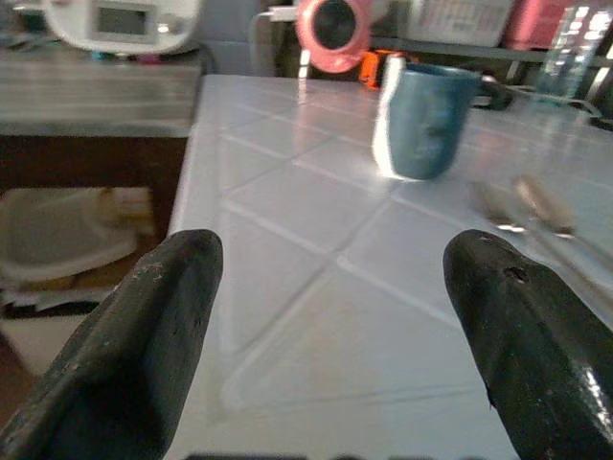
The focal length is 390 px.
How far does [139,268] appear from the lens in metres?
0.07

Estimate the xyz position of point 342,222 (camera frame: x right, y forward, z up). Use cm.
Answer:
(2.3, 27.7, 0.5)

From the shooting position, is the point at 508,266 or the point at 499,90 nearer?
the point at 508,266

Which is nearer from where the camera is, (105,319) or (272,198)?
(105,319)

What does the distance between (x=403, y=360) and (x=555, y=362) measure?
0.376 ft

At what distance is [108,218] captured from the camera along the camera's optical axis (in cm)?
99.1

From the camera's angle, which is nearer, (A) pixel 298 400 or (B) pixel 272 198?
(A) pixel 298 400

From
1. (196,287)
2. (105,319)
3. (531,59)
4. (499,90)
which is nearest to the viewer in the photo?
(105,319)

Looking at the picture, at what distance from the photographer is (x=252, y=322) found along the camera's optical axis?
0.18 m

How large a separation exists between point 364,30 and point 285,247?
0.61m

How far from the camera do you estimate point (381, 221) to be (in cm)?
28.3

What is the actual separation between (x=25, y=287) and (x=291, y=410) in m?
0.94

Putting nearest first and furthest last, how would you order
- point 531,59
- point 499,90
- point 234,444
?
point 234,444
point 499,90
point 531,59

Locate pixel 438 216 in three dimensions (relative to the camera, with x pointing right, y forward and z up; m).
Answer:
(0.098, 0.298, 0.010)

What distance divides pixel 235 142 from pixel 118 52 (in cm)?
48.8

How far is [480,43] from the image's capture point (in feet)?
2.63

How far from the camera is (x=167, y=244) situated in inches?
3.37

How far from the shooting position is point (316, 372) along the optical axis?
160mm

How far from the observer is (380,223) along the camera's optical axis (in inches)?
11.03

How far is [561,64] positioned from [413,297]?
30.17 inches

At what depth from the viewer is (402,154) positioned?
0.34 meters

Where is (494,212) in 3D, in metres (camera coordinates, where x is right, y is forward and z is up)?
(0.144, 0.303, 0.013)

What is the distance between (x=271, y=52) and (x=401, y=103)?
2.398 ft
